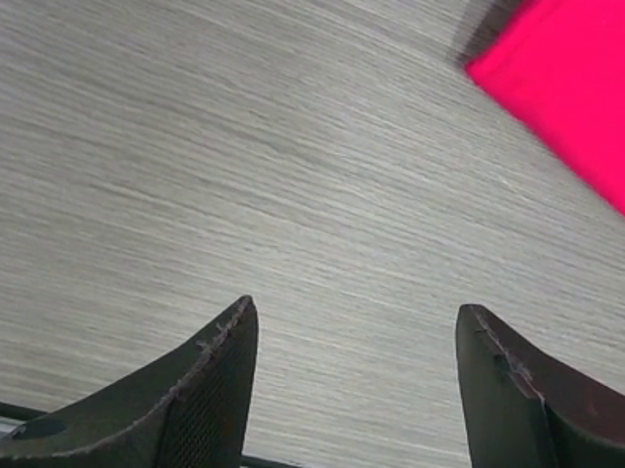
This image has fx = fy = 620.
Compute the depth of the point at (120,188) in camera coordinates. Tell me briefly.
The point at (120,188) sits 11.2 inches from the camera.
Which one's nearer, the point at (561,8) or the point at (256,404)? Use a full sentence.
Of the point at (256,404) and the point at (561,8), the one nearer the lens is the point at (561,8).
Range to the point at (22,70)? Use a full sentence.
Seen from the camera, the point at (22,70) lies at a depth of 10.4 inches.
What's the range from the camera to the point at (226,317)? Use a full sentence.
Along the camera's viewing axis, the point at (226,317) is 5.3 inches out.
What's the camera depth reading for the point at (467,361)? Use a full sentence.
The distance between the lens and the point at (467,361) is 5.0 inches.
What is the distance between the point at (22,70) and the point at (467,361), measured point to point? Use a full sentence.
The distance from the point at (22,70) to the point at (467,361) is 8.8 inches.
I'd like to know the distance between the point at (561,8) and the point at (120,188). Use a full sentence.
Measured point to point, the point at (561,8) and the point at (120,188) are 8.1 inches apart.
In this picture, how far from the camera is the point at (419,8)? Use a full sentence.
The z-distance from the camera to the point at (419,8) is 10.8 inches.
